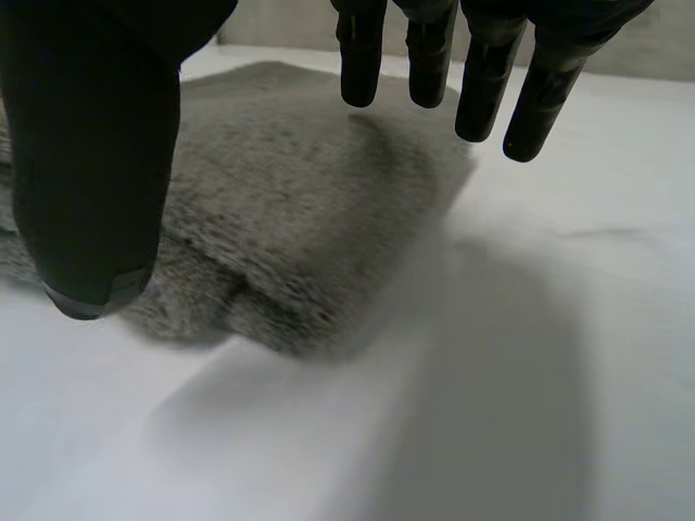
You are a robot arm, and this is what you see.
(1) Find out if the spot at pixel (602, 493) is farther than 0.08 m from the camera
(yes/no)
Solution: Yes
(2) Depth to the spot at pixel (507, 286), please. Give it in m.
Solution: 0.177 m
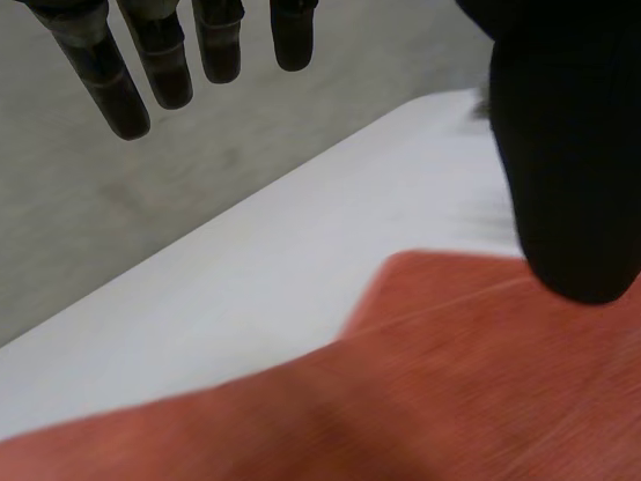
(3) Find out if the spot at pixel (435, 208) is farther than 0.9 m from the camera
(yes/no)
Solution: No
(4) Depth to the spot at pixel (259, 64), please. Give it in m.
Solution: 0.736 m
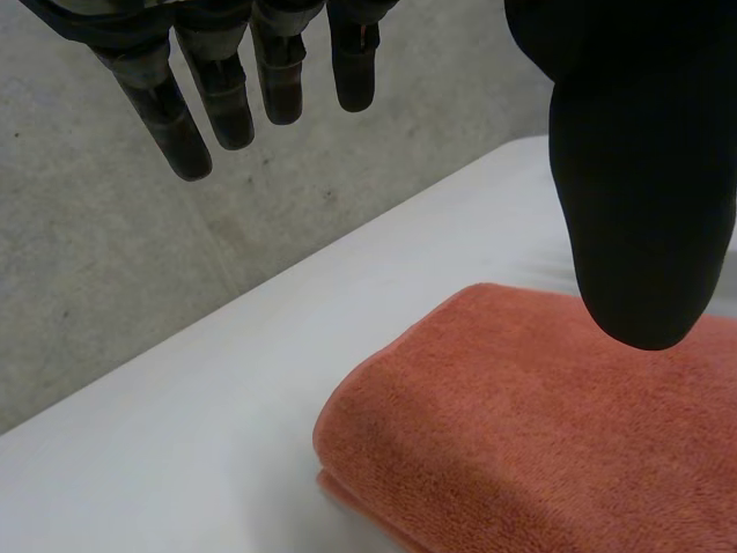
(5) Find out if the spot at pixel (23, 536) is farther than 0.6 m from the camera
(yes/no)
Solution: No
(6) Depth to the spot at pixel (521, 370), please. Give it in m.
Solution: 0.265 m
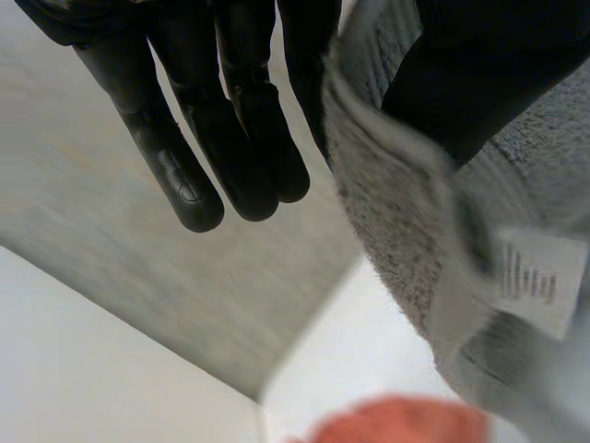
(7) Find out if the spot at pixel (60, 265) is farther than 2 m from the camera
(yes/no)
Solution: No
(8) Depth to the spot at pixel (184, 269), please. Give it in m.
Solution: 0.751 m
